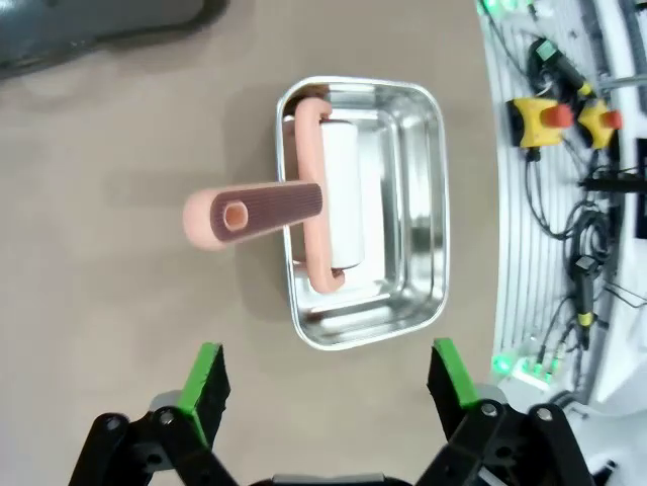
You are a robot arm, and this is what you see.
Q: Which is nearer in depth, the surface at (159,42) or the surface at (382,166)?
A: The surface at (159,42).
Q: Which is nearer in depth, the surface at (268,44) or the surface at (269,391)?
A: The surface at (268,44).
Q: Which is nearer in depth, the pan located at (420,203) or the surface at (539,288)?
A: The pan located at (420,203).
